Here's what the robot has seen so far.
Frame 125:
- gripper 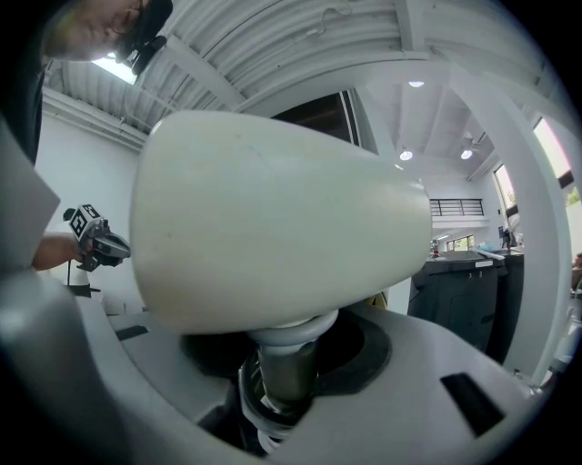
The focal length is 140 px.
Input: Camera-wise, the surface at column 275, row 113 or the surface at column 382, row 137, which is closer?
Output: The surface at column 382, row 137
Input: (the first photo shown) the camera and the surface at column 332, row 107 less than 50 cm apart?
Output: No
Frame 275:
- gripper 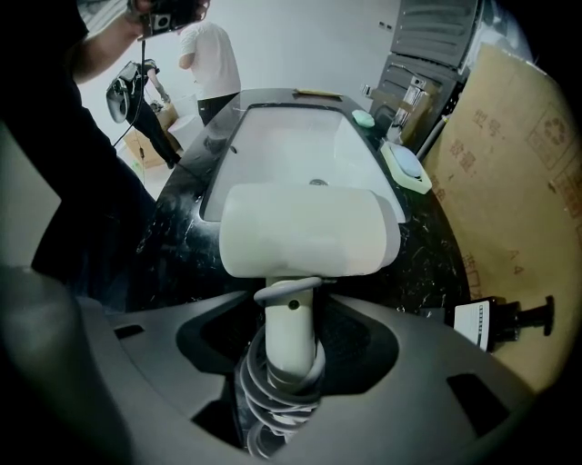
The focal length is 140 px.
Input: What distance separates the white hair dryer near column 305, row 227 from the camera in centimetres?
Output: Roughly 7.8 cm
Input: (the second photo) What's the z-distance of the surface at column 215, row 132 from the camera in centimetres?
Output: Roughly 24.7 cm
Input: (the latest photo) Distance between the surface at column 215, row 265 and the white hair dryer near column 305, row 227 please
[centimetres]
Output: Roughly 10.6 cm
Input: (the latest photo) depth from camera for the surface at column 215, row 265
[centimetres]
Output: Roughly 12.8 cm
